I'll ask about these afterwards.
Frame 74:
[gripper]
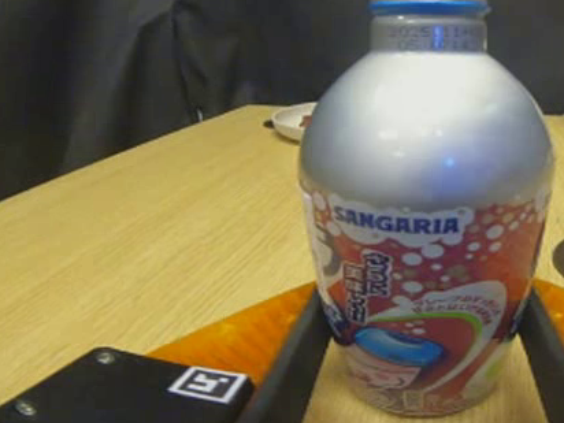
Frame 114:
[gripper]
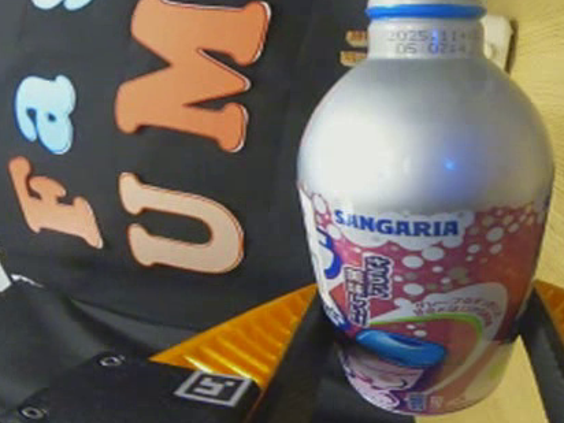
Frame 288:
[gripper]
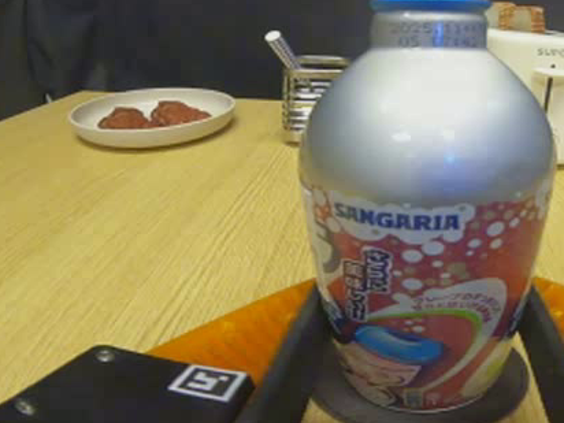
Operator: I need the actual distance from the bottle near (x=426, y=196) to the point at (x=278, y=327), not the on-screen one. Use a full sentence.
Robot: The point at (x=278, y=327) lies at a distance from the bottle near (x=426, y=196) of about 6.6 cm.
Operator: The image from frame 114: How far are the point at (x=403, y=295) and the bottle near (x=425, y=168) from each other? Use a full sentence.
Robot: In the real scene, the point at (x=403, y=295) and the bottle near (x=425, y=168) are separated by 3.7 cm, point to point.
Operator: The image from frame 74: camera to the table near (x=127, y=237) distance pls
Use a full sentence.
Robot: The table near (x=127, y=237) lies at roughly 34.7 cm from the camera.
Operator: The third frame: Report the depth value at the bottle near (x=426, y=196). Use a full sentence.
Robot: The bottle near (x=426, y=196) has a depth from the camera of 8.7 cm.
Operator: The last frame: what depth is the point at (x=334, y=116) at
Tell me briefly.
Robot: The camera depth at the point at (x=334, y=116) is 9.8 cm.
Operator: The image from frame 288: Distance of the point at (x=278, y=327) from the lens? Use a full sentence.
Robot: The camera is separated from the point at (x=278, y=327) by 12.8 cm.
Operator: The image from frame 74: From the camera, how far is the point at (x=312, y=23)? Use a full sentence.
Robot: From the lens, the point at (x=312, y=23) is about 80.4 cm away.
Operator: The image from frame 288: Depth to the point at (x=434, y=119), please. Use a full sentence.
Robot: Along the camera's viewing axis, the point at (x=434, y=119) is 8.5 cm out.
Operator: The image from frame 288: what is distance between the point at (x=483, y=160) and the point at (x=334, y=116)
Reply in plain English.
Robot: Straight-line distance, the point at (x=483, y=160) to the point at (x=334, y=116): 3.5 cm.
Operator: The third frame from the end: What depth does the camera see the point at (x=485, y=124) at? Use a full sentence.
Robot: The point at (x=485, y=124) appears at a camera distance of 9.1 cm.
